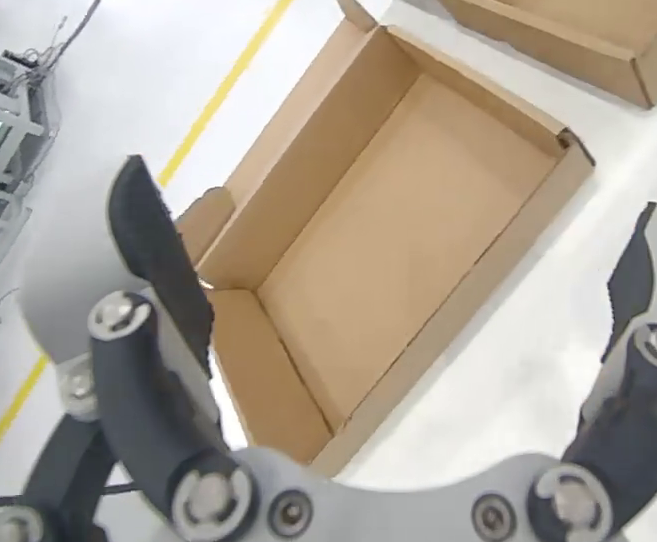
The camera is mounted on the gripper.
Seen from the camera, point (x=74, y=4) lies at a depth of 3871 mm.
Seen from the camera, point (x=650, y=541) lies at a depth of 266 mm.
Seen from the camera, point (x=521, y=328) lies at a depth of 336 mm.
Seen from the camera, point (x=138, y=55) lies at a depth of 2826 mm.
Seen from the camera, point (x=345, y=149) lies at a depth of 467 mm.
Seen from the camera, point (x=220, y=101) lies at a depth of 2130 mm.
